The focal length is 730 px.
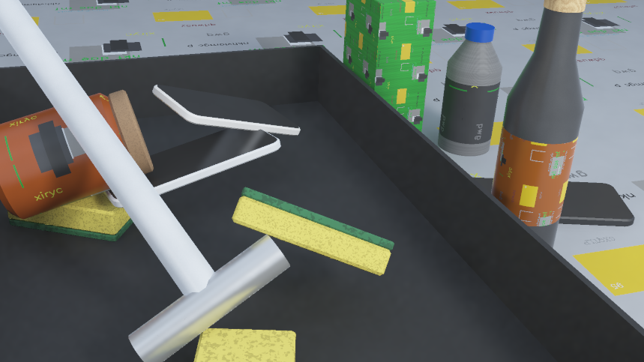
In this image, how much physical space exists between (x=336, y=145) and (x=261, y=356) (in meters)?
0.39

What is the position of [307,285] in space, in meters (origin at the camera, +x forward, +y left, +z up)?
(0.577, 0.012, -0.083)

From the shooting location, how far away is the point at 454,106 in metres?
0.79

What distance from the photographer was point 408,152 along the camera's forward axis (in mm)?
692

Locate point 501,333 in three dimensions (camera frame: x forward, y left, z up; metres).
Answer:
(0.534, -0.132, -0.112)

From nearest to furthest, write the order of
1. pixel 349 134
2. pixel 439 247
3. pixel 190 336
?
pixel 190 336, pixel 439 247, pixel 349 134

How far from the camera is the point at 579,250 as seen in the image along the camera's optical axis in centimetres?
64.3

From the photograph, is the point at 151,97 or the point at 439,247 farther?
the point at 151,97

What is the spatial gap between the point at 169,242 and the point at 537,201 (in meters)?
0.30

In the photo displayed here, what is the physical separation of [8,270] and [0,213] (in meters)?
0.10

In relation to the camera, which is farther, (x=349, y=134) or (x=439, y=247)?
(x=349, y=134)

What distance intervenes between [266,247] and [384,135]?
0.30 metres

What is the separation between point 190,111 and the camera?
0.63m

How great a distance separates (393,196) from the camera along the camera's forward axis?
71.1 cm

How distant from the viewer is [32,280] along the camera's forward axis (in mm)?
569

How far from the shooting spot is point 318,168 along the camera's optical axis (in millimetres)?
759

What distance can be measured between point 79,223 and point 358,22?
1.207ft

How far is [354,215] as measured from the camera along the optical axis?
67.6cm

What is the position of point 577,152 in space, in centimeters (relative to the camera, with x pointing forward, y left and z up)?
(82.5, -29.1, 3.2)

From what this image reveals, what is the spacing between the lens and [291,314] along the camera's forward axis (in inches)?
21.43

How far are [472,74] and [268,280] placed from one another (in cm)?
38.5

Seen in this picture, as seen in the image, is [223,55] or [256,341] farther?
[223,55]

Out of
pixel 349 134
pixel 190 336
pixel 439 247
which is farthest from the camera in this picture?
pixel 349 134
